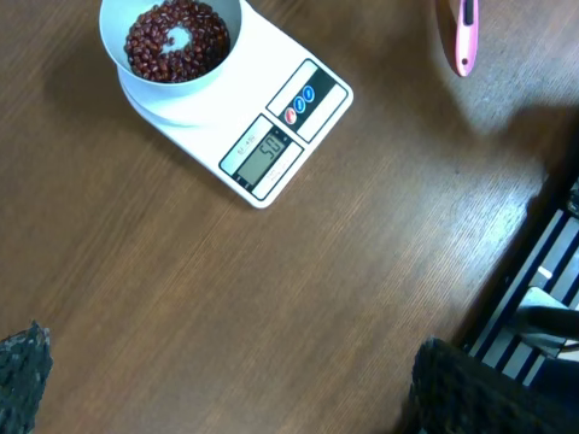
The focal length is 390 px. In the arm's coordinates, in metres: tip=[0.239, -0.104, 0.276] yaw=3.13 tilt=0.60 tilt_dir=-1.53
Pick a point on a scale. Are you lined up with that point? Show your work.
Scale: pixel (300, 118)
Going straight down, the gripper lands at: (246, 294)
Gap right in the picture ≈ 0.052 m
Gap up in the picture ≈ 0.171 m
Picture right, in the arm's axes = (cos(yaw), sin(yaw)) = (cos(3.13), sin(3.13)) = (-1.000, 0.012)
Picture up, in the arm's axes = (-sin(yaw), cos(yaw)) = (-0.012, -1.000)
Move = gap right · picture right + gap up · picture up = 0.052 · (-1.000, 0.012) + 0.171 · (-0.012, -1.000) = (-0.054, -0.170) m
Goal = tip + move = (0.239, -0.104) + (-0.054, -0.170) = (0.185, -0.274) m
Distance to move = √((-0.054)² + (-0.170)²) = 0.178 m
Lined up (within 0.02 m)? 0.178 ≥ 0.02, so no
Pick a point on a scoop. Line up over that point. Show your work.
Scoop: pixel (465, 29)
Going straight down, the gripper lands at: (246, 294)
Gap right in the picture ≈ 0.222 m
Gap up in the picture ≈ 0.271 m
Picture right, in the arm's axes = (cos(yaw), sin(yaw)) = (cos(3.13), sin(3.13)) = (-1.000, 0.012)
Picture up, in the arm's axes = (-sin(yaw), cos(yaw)) = (-0.012, -1.000)
Move = gap right · picture right + gap up · picture up = 0.222 · (-1.000, 0.012) + 0.271 · (-0.012, -1.000) = (-0.225, -0.268) m
Goal = tip + move = (0.239, -0.104) + (-0.225, -0.268) = (0.014, -0.372) m
Distance to move = √((-0.225)² + (-0.268)²) = 0.350 m
Lined up before the move (within 0.02 m)? 0.350 ≥ 0.02, so no
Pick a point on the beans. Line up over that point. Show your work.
Beans: pixel (174, 35)
Going straight down, the gripper lands at: (246, 294)
Gap right in the picture ≈ -0.070 m
Gap up in the picture ≈ 0.239 m
Picture right, in the arm's axes = (cos(yaw), sin(yaw)) = (cos(3.13), sin(3.13)) = (-1.000, 0.012)
Picture up, in the arm's axes = (-sin(yaw), cos(yaw)) = (-0.012, -1.000)
Move = gap right · picture right + gap up · picture up = -0.070 · (-1.000, 0.012) + 0.239 · (-0.012, -1.000) = (0.067, -0.240) m
Goal = tip + move = (0.239, -0.104) + (0.067, -0.240) = (0.306, -0.344) m
Distance to move = √(0.067² + (-0.240)²) = 0.249 m
Lined up before the move (within 0.02 m)? 0.249 ≥ 0.02, so no
